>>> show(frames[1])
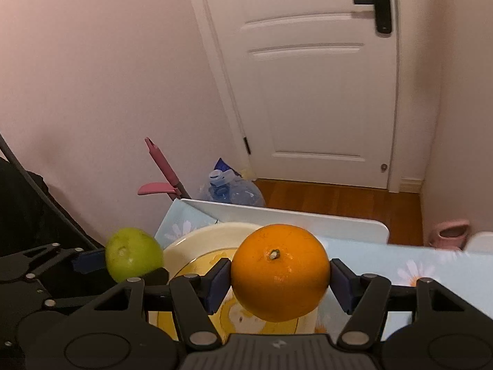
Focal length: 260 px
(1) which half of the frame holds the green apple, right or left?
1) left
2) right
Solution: 1)
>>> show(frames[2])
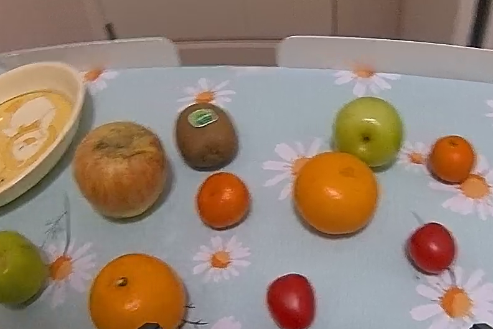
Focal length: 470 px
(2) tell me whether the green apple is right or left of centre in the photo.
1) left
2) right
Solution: 2)
